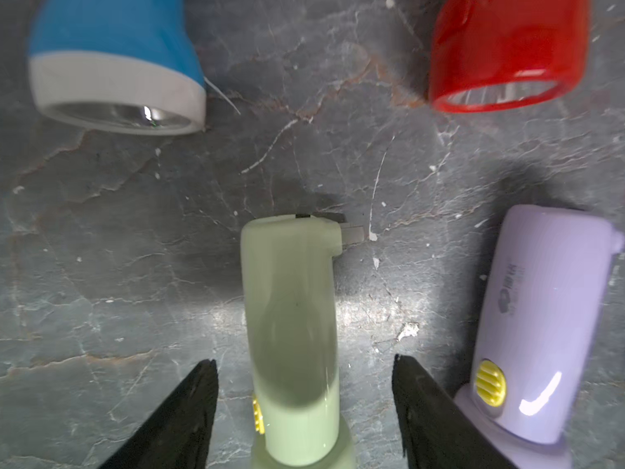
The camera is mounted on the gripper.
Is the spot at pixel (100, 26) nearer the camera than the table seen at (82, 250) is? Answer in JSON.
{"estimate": true}
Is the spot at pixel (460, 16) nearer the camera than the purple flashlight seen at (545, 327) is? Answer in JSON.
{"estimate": true}
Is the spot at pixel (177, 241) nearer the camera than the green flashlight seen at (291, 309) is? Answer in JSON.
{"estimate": false}
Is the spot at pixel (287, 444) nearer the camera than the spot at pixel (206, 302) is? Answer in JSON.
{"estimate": true}
